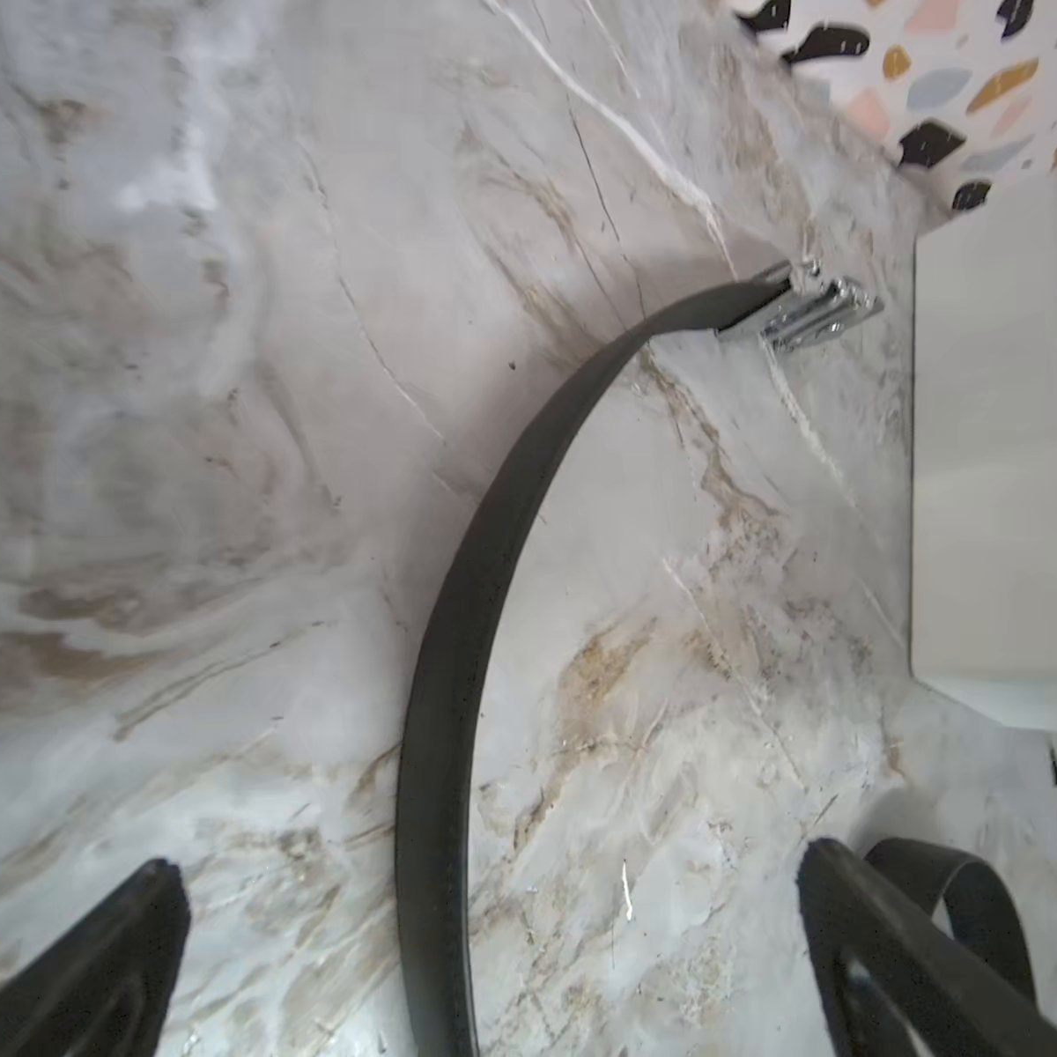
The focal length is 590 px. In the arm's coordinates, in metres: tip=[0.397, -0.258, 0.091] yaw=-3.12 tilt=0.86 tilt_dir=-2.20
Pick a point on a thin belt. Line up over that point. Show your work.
Thin belt: pixel (431, 698)
Going straight down, the gripper lands at: (313, 803)
Error right in the image ≈ 0.029 m
Error up in the image ≈ 0.024 m
Image right, in the arm's axes = (cos(yaw), sin(yaw)) = (cos(-3.12), sin(-3.12)) = (-1.000, -0.022)
Image up, in the arm's axes = (-sin(yaw), cos(yaw)) = (0.022, -1.000)
Move = error right × image right + error up × image up = 0.029 × (-1.000, -0.022) + 0.024 × (0.022, -1.000) = (-0.028, -0.025) m
New position = tip + move = (0.397, -0.258) + (-0.028, -0.025) = (0.369, -0.283) m
Distance to move = √((-0.028)² + (-0.025)²) = 0.038 m
Lined up already (within 0.02 m)? 0.038 ≥ 0.02, so no
